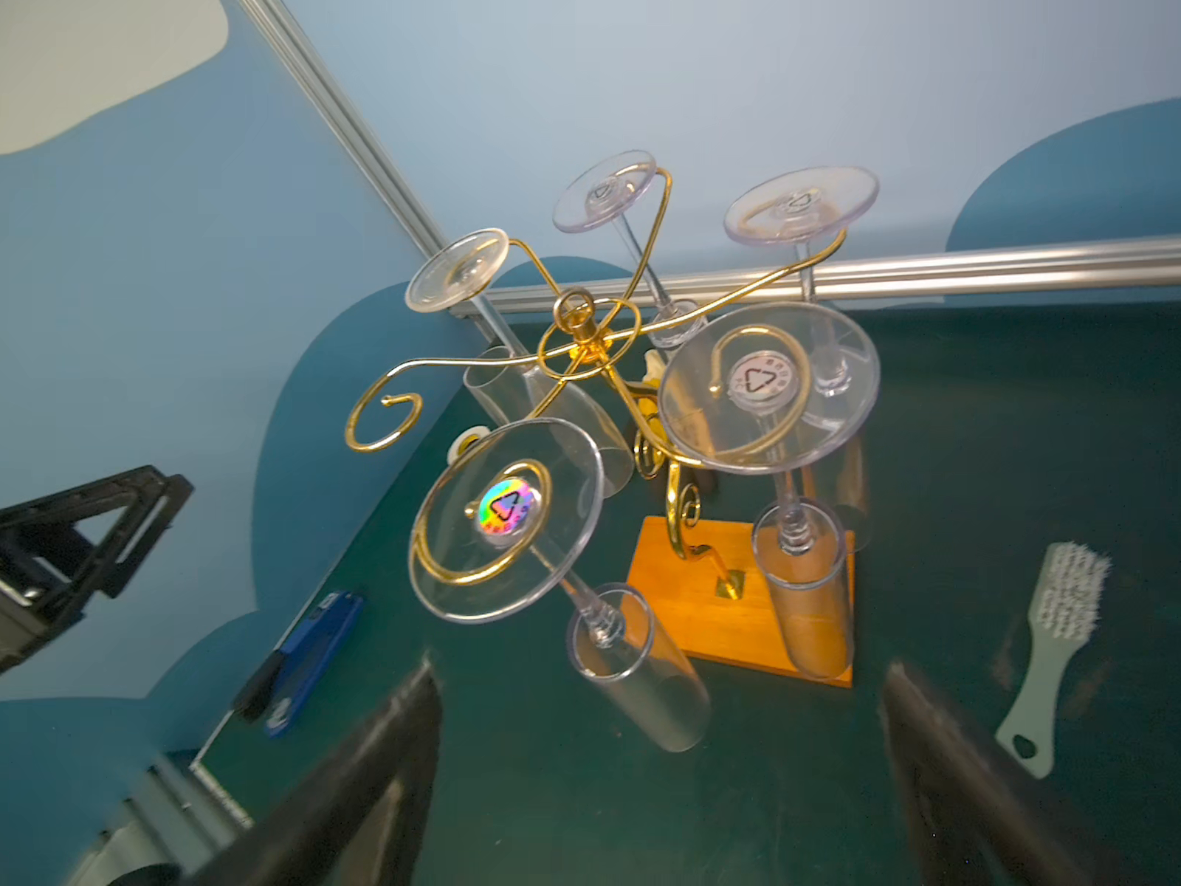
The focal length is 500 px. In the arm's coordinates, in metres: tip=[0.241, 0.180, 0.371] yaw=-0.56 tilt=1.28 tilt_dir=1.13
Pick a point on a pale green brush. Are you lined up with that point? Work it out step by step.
Pale green brush: pixel (1062, 616)
Spot straight below the gripper: (848, 862)
Gap right in the picture ~ 0.188 m
Gap up in the picture ~ 0.119 m
Picture right, in the arm's axes = (cos(yaw), sin(yaw)) = (cos(-0.56), sin(-0.56)) = (0.847, -0.531)
Picture up, in the arm's axes = (-sin(yaw), cos(yaw)) = (0.531, 0.847)
Move = gap right * picture right + gap up * picture up = 0.188 * (0.847, -0.531) + 0.119 * (0.531, 0.847) = (0.222, 0.001) m
Goal = tip + move = (0.241, 0.180) + (0.222, 0.001) = (0.463, 0.181) m
Length of the move = sqrt(0.222**2 + 0.001**2) = 0.222 m
Lined up (within 0.02 m)? 0.222 >= 0.02, so no
